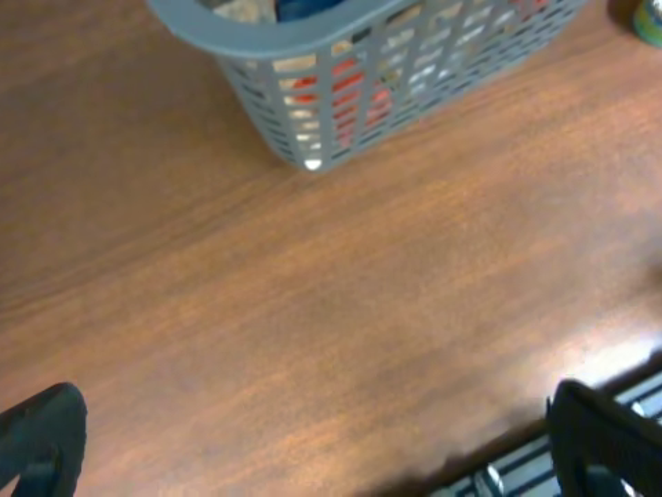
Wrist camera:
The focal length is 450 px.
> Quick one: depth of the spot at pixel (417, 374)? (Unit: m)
Close to 0.440 meters.
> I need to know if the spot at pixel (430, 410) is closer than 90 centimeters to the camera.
Yes.
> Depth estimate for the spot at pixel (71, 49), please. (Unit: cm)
Its depth is about 53.9 centimeters.
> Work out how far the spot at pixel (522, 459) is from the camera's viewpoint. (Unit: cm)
The depth is 40.7 centimeters.
